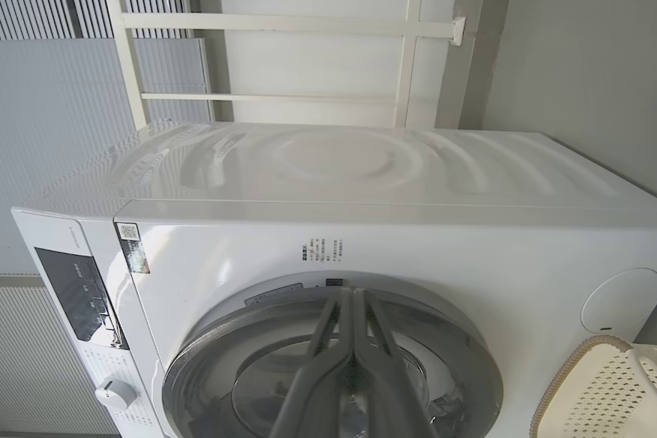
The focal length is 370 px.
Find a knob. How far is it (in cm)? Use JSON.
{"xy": [114, 392], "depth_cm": 51.3}
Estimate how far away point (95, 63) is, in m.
1.030
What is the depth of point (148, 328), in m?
0.463
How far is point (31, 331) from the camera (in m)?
1.489
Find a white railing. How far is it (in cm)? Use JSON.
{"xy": [410, 27], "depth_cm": 97.8}
